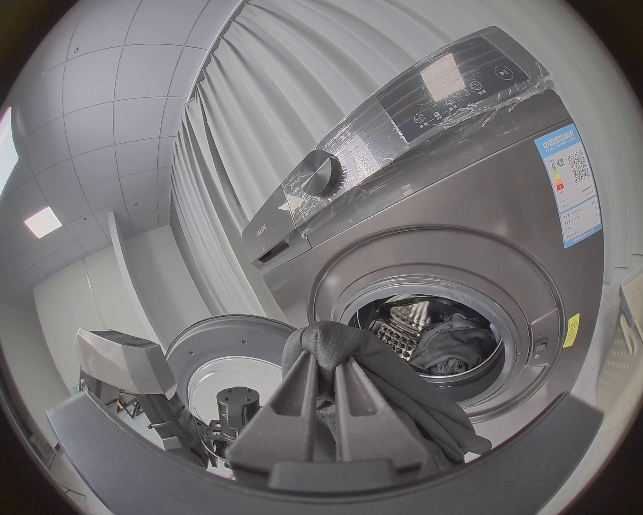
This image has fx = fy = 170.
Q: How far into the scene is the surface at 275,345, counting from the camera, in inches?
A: Approx. 12.8 in.
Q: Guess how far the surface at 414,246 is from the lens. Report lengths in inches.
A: Approx. 7.6 in.
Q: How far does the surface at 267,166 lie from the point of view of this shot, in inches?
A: Approx. 38.1 in.
